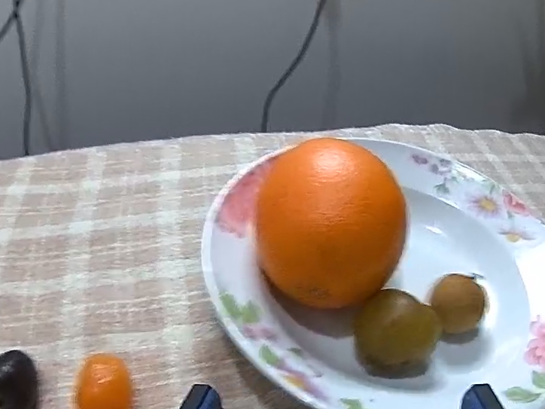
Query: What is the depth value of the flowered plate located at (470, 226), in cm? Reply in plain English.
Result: In this image, the depth of the flowered plate located at (470, 226) is roughly 25.2 centimeters.
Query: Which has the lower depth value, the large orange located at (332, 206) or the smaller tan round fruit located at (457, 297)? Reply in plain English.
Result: Of the large orange located at (332, 206) and the smaller tan round fruit located at (457, 297), nearest the camera position is the large orange.
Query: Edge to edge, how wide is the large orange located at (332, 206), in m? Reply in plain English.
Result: Edge to edge, the large orange located at (332, 206) spans 0.060 meters.
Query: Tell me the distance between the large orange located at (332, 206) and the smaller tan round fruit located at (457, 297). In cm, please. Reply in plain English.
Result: The vector from the large orange located at (332, 206) to the smaller tan round fruit located at (457, 297) has a length of 6.9 centimeters.
